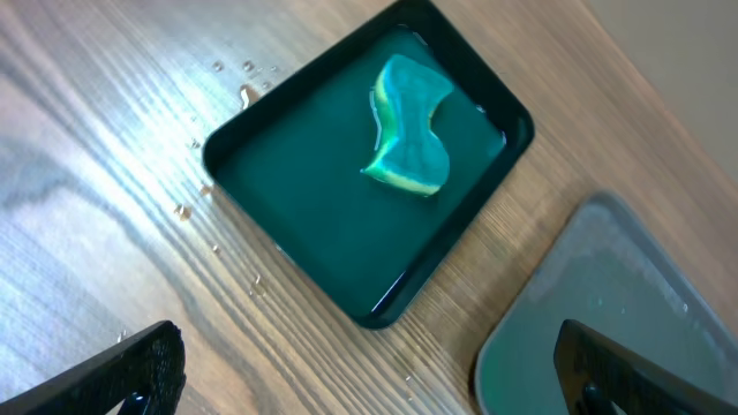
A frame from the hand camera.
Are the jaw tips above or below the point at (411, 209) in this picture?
Below
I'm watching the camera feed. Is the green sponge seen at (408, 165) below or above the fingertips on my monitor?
Above
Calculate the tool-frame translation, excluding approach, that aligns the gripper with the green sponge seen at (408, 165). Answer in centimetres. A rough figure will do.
Right 3 centimetres and down 3 centimetres
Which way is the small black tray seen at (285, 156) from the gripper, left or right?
Left
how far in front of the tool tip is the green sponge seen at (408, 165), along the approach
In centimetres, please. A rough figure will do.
23 centimetres
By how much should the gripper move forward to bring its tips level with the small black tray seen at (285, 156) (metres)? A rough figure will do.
0.22 metres
